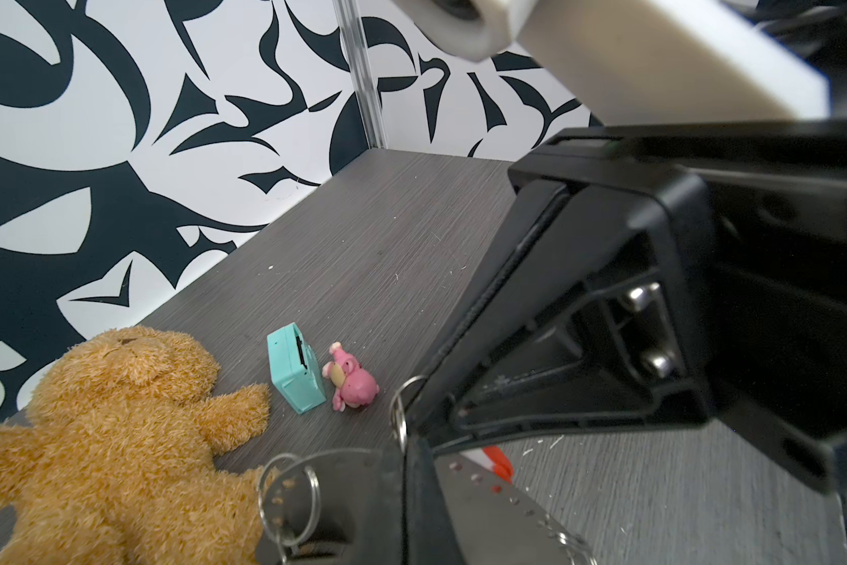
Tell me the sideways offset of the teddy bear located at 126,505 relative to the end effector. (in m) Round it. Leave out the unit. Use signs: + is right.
-0.19
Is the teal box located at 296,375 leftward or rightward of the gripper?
left
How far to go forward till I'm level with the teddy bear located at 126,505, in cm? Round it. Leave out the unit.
8
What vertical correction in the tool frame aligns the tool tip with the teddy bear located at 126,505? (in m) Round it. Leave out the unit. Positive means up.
-0.15
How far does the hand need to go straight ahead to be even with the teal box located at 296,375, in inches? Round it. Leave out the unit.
7
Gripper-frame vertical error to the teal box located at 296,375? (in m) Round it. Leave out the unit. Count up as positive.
-0.13
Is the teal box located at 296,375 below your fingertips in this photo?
no
